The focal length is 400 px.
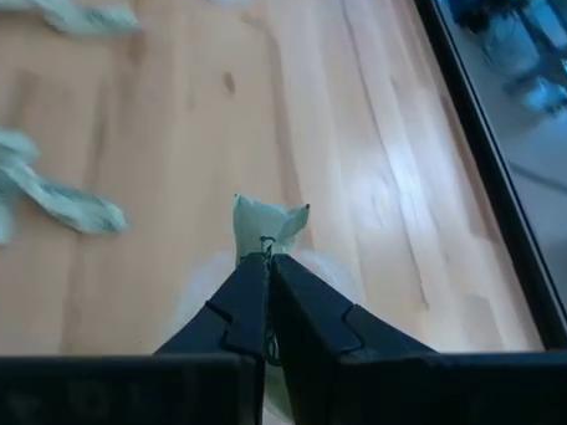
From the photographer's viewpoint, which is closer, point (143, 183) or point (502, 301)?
point (143, 183)

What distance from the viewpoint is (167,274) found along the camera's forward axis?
198mm

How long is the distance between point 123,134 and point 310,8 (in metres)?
0.255

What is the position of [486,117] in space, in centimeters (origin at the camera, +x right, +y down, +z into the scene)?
(21.0, -10.0, 44.6)

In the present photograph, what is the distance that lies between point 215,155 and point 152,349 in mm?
120

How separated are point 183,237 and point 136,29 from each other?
0.486ft

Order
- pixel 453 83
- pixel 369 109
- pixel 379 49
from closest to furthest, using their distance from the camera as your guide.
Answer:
1. pixel 369 109
2. pixel 379 49
3. pixel 453 83

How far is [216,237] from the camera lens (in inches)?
8.74

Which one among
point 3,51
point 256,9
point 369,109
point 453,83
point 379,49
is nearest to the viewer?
point 3,51

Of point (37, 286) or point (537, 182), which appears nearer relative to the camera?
point (37, 286)

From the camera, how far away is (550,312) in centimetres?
35.1

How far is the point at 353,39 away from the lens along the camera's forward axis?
15.93 inches

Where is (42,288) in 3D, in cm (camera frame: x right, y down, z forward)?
(-10.3, 3.3, 16.3)

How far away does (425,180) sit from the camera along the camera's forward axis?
361mm

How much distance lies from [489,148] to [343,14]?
19.7 cm

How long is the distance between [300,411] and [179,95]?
216mm

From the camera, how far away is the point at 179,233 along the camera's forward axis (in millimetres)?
211

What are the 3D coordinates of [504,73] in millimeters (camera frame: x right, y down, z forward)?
(1553, -986, 3038)

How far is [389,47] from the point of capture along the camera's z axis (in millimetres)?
439

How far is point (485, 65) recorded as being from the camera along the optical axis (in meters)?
2.954

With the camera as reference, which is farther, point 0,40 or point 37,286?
point 0,40

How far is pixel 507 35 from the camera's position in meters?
3.162

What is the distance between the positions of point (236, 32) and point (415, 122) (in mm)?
190
